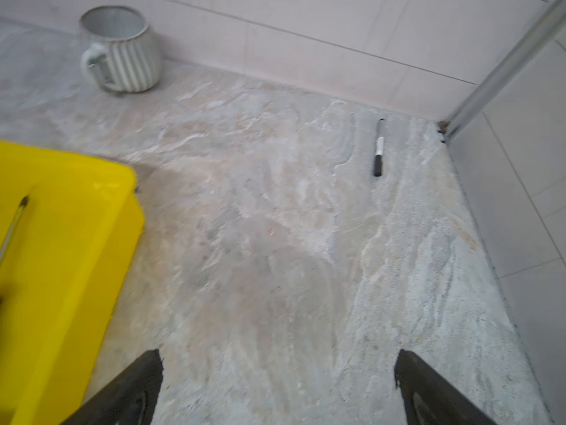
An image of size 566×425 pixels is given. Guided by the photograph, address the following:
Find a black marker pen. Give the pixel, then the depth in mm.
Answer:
(378, 147), 430 mm

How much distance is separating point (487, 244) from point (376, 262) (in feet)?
0.847

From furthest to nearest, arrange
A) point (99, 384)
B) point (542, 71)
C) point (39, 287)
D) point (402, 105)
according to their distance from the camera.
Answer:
point (402, 105)
point (542, 71)
point (39, 287)
point (99, 384)

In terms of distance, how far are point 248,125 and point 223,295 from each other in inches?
10.61

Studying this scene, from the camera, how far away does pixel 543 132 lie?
1.201 feet

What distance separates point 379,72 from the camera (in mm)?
464

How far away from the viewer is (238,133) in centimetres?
39.5

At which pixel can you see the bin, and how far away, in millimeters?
(59, 239), 256 millimeters

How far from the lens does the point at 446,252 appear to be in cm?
35.0

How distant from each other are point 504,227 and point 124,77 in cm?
65.2

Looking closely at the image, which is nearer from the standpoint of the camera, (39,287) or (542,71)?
(39,287)

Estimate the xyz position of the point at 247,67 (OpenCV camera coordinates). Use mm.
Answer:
(-70, -263, 471)

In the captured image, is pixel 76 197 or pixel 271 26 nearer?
pixel 76 197

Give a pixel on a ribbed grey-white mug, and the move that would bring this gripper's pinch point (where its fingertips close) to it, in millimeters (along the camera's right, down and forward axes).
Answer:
(120, 48), offset (-235, -272, 253)

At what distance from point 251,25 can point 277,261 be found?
38.7 cm

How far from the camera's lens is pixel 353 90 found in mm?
492

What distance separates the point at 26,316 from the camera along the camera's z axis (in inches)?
8.54

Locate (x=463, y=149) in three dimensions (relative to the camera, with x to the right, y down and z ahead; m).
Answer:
(0.370, -0.119, 0.492)

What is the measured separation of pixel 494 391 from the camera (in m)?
0.263

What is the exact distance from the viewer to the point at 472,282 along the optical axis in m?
0.333
